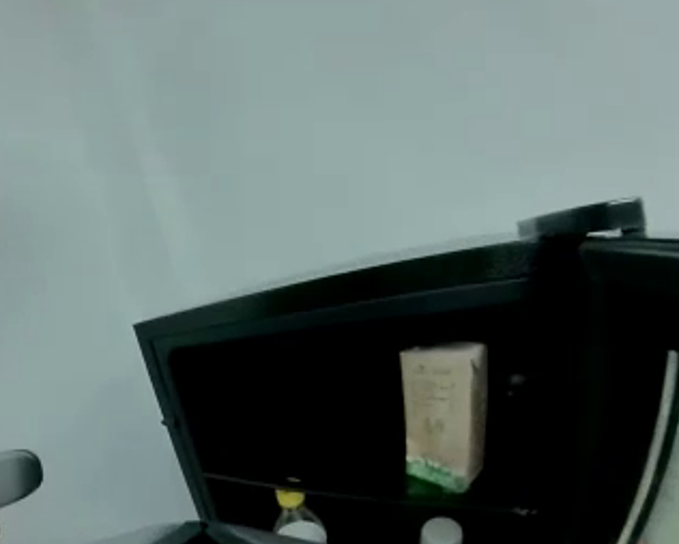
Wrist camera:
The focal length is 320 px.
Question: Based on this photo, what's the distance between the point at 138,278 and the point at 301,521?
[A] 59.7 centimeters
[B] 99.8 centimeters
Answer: A

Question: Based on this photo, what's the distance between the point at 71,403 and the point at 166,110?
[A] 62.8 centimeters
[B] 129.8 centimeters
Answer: A

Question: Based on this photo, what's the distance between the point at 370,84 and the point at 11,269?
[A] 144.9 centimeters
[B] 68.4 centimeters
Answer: B

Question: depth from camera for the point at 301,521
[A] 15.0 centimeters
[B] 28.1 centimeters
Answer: B

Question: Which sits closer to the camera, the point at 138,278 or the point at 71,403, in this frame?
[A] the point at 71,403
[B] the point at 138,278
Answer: A

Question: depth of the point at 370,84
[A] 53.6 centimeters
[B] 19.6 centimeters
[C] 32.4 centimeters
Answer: A

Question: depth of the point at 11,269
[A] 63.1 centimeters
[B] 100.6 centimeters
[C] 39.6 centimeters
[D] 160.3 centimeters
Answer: C

